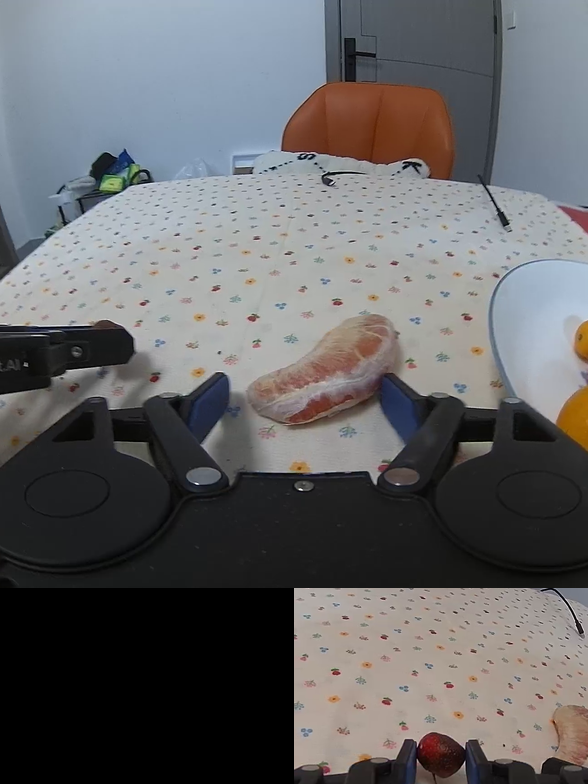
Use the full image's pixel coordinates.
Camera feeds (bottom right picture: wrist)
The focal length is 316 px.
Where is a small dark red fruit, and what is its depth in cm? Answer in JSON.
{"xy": [440, 755], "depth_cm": 14.7}
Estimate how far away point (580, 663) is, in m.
0.380
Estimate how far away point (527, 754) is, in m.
0.214
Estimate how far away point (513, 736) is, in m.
0.227
